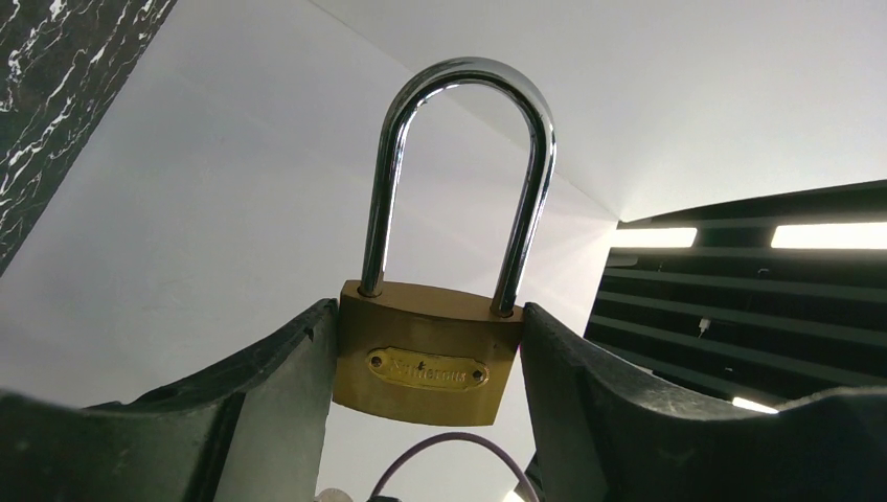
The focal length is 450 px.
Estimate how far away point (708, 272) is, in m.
2.150
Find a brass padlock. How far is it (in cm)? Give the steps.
Pixel: (429, 340)
Opposite edges: (410, 421), (480, 58)
Size in pixels = √((480 - 410)² + (421 - 58)²) = 370 px
Real size ≈ 10.8 cm
Distance from the camera = focal length × real size / size in pixels = 450 × 10.8 / 370 = 13.1 cm
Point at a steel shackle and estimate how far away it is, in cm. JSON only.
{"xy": [463, 70], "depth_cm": 11.2}
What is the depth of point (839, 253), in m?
1.701
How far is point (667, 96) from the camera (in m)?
0.648
